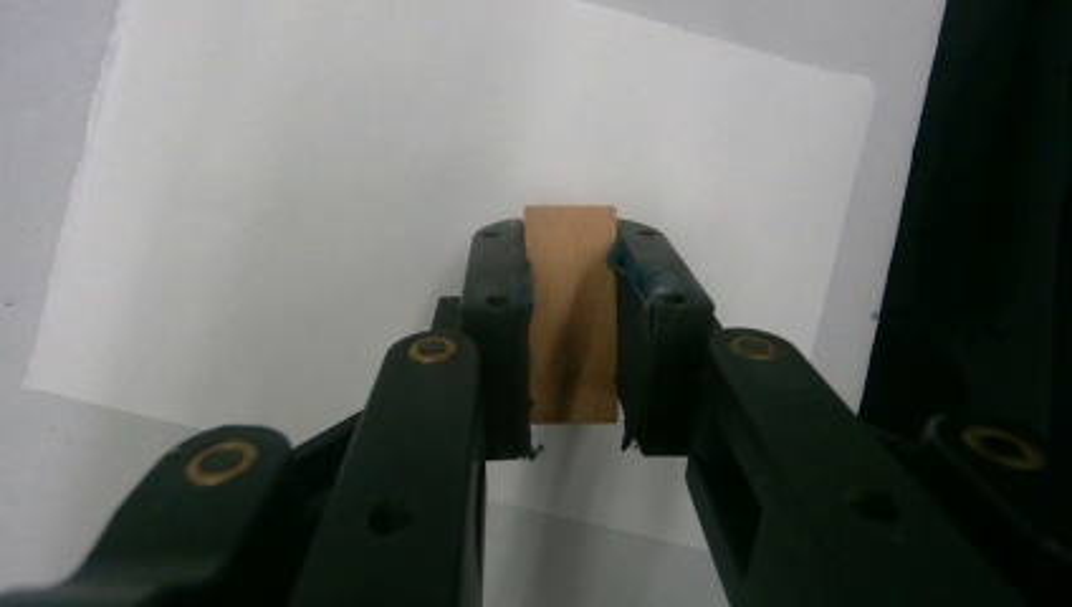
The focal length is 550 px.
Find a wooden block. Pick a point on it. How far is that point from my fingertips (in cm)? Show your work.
Where the fingertips would meet: pixel (560, 280), depth ≈ 10.8 cm
Wooden block: pixel (570, 233), depth ≈ 10.0 cm
Ahead = object depth - fingertip depth = 10.0 - 10.8 = -0.8 cm
Right of the fingertips ≈ 0.1 cm
Down from the fingertips ≈ -0.8 cm
Distance = √(ahead² + right² + down²) = √((-0.8)² + 0.1² + (-0.8)²) = 1.1 cm
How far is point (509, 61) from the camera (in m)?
0.111
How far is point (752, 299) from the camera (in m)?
0.114
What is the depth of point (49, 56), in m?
0.107
